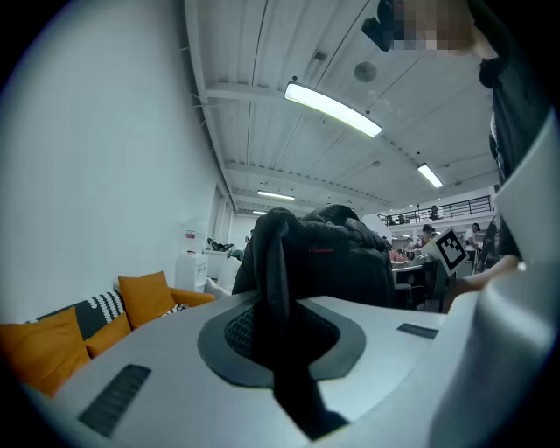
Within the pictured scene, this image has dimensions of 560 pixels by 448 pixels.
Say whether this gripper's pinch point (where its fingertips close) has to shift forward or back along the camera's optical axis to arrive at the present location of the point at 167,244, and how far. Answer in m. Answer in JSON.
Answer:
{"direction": "forward", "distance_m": 1.091}

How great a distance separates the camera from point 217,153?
82.99 inches

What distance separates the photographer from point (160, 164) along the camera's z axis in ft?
3.03

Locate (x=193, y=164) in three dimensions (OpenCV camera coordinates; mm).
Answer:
(-1151, -833, 1587)

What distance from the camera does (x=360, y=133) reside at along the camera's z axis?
1448 mm

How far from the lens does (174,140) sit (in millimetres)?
1029

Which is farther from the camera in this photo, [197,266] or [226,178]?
[226,178]

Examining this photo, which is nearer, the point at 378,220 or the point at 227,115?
the point at 227,115

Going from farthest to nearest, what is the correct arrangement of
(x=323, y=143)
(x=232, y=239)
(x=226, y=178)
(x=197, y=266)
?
(x=232, y=239)
(x=226, y=178)
(x=323, y=143)
(x=197, y=266)

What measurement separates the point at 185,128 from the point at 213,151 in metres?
1.19

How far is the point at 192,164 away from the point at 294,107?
1475mm

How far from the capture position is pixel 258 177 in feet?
11.13

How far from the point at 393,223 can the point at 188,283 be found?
23.141 ft

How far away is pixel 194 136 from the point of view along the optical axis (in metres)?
1.42

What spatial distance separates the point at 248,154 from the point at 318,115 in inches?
62.53

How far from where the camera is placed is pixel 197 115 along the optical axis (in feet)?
4.24

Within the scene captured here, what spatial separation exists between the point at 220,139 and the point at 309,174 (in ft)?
6.82

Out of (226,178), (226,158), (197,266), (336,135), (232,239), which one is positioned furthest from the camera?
(232,239)

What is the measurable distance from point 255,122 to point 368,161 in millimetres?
2169

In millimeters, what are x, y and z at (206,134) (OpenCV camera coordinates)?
(-1123, -1430, 1740)

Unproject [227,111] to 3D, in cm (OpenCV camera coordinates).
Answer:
(-66.4, -153.9, 143.9)

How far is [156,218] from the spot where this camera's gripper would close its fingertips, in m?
1.43

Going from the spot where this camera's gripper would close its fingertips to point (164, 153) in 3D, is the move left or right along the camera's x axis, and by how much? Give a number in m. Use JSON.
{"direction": "left", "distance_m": 1.058}

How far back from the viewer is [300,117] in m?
1.50

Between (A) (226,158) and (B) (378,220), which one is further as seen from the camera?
(B) (378,220)

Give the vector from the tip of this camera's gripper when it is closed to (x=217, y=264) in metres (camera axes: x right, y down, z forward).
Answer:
(-1.250, 0.809, 2.487)

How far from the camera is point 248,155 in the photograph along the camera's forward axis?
248.5 centimetres
